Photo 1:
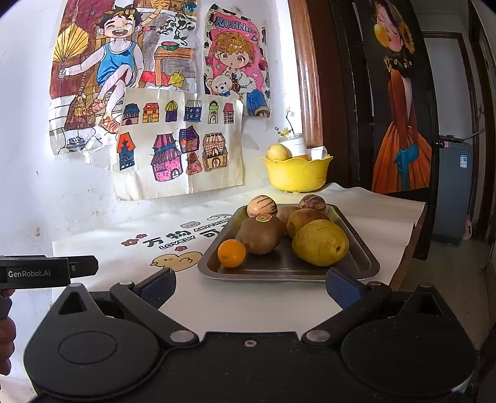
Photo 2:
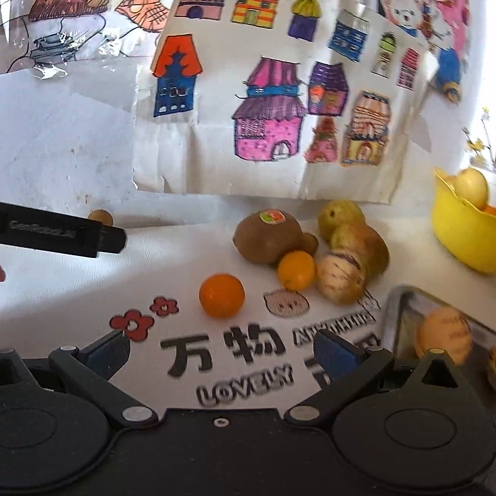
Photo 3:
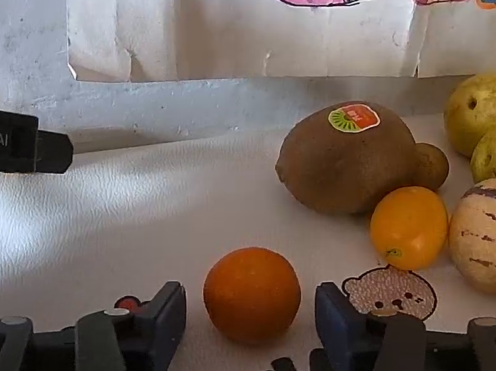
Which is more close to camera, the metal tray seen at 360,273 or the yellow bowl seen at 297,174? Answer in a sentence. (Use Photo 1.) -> The metal tray sits closer.
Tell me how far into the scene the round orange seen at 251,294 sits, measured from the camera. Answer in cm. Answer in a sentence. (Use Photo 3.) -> I'd say 14.7 centimetres.
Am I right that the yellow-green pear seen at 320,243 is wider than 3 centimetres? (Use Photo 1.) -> Yes
